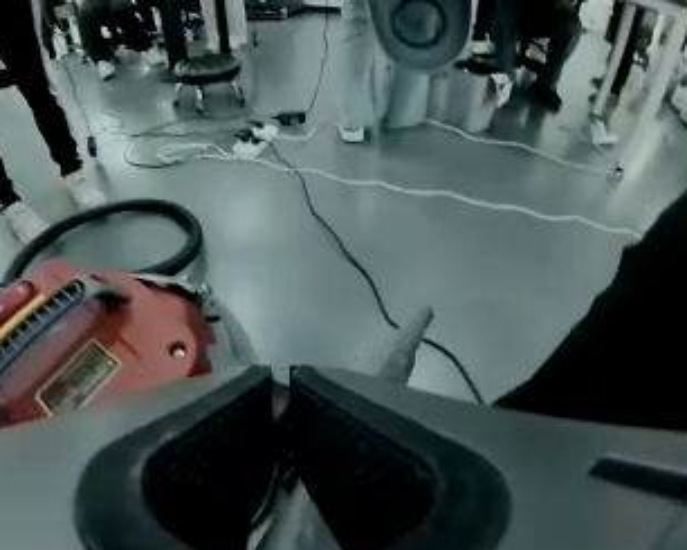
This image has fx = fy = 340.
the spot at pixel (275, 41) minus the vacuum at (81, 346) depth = 2.23m.
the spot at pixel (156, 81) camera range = 1.76m.
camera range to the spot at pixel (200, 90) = 1.33m.
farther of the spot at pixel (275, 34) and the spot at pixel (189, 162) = The spot at pixel (275, 34).
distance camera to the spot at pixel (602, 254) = 0.96m.
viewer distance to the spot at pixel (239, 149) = 1.18m.
